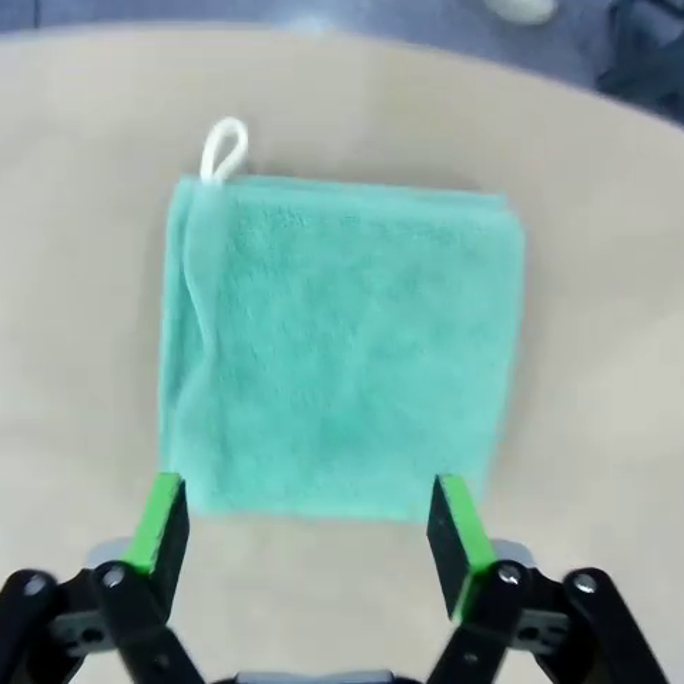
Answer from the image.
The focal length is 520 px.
To get the white loop tag located at x=228, y=127 out of the picture by the shortest sideways route, do I slide it right or left? Left.
Suppose a toy car drives from the white loop tag located at x=228, y=127 straight to the photo's right side. Does it have to cross the middle of the photo? Yes.
With a close-up lens at one fixed working distance, which of the white loop tag located at x=228, y=127 or the towel located at x=339, y=334 would take less scanning to image completely? The white loop tag.
Does the white loop tag located at x=228, y=127 need a smaller clear spot on the shelf than the towel located at x=339, y=334 before the robot sets it down? Yes.
